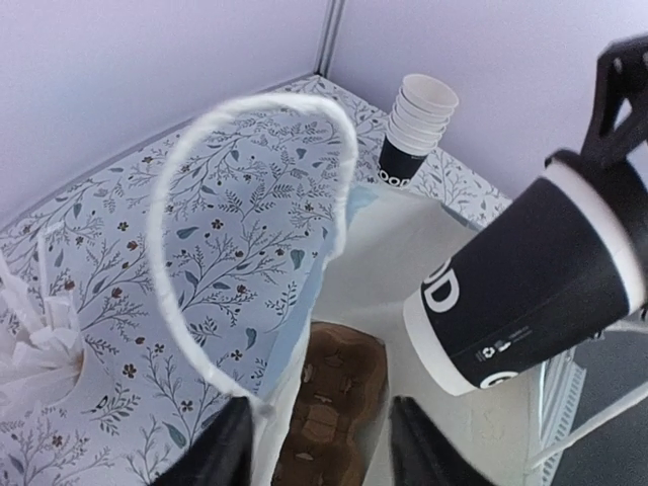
Does the brown cup carrier near (345, 369) lie on the left-hand or right-hand side of the gripper? Reply in plain English. Should be right.
Project the fingertip-to-brown cup carrier near (345, 369) vector onto the approach axis: how long is it? Reply in plain English. Roughly 8.3 inches.
